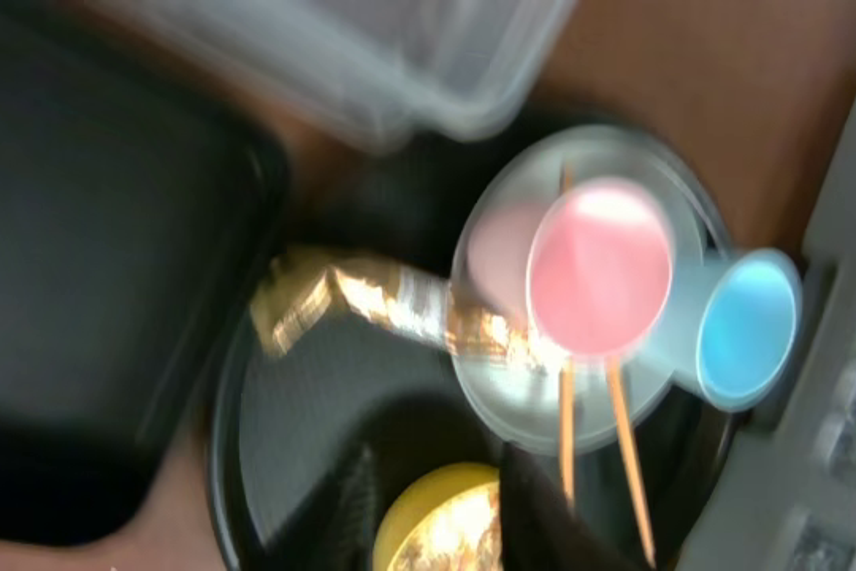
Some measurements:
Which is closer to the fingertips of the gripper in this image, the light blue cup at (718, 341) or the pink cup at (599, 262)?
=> the pink cup
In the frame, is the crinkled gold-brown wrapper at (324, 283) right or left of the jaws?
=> left
